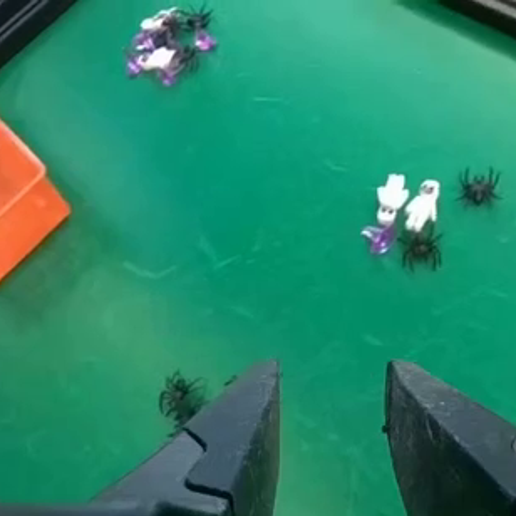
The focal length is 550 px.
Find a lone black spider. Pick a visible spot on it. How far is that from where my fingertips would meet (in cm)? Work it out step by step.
Where the fingertips would meet: pixel (343, 391), depth ≈ 10.9 cm
Lone black spider: pixel (180, 397), depth ≈ 35.5 cm
Ahead = object depth - fingertip depth = 35.5 - 10.9 = 24.6 cm
Right of the fingertips ≈ -8.3 cm
Down from the fingertips ≈ 4.6 cm
Distance = sqrt(ahead^2 + right^2 + down^2) = sqrt(24.6^2 + (-8.3)^2 + 4.6^2) = 26.4 cm
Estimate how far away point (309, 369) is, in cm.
34.2
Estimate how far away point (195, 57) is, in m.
0.48
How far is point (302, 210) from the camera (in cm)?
38.9
